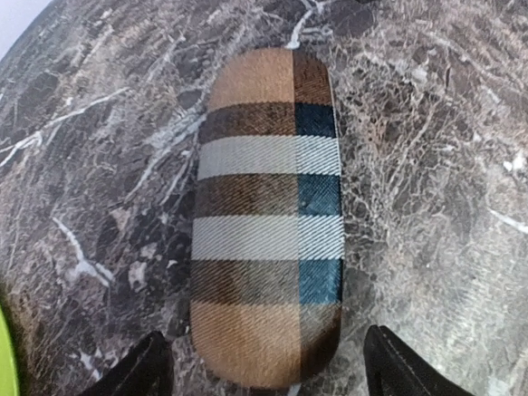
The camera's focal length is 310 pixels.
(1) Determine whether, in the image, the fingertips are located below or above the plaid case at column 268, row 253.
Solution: below
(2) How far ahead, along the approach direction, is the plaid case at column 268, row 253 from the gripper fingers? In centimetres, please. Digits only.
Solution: 2.8
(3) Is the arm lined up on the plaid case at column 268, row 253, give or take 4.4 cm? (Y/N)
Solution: Y
